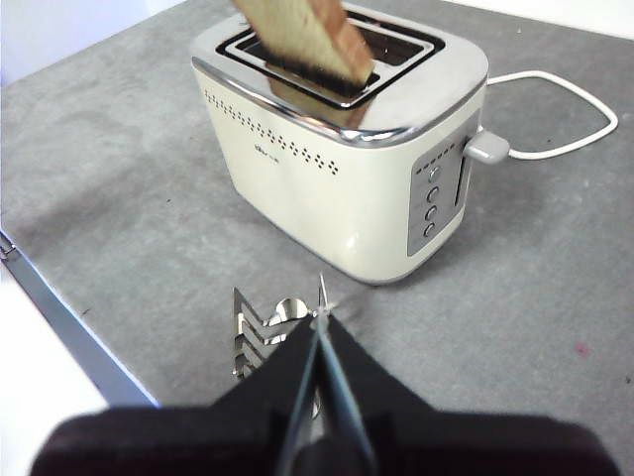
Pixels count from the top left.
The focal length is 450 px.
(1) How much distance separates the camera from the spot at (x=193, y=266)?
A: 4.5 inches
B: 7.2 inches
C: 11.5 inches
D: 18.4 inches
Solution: D
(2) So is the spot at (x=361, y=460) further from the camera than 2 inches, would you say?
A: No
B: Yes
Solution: B
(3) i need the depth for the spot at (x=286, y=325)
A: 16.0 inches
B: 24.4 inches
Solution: A
